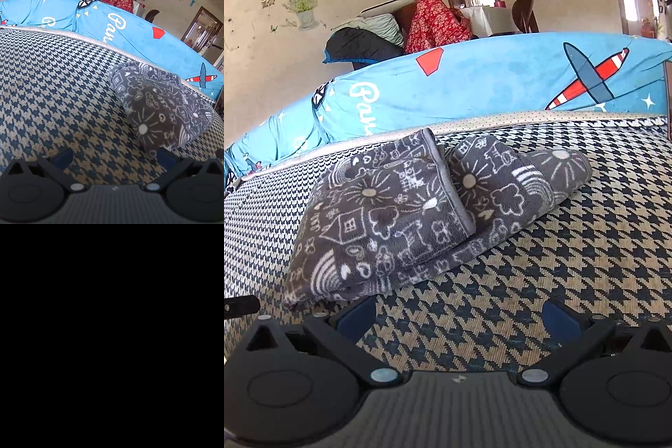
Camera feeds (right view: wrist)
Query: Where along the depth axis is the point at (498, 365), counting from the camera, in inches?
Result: 6.3 in.
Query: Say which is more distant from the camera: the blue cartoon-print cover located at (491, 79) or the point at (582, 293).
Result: The blue cartoon-print cover located at (491, 79).
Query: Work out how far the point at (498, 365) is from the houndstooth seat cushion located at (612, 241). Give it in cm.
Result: 15.1 cm.
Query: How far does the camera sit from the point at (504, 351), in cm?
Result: 16.7 cm.
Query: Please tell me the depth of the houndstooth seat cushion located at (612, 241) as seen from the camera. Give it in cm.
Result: 20.3 cm.
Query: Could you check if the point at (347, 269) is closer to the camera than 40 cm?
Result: Yes.
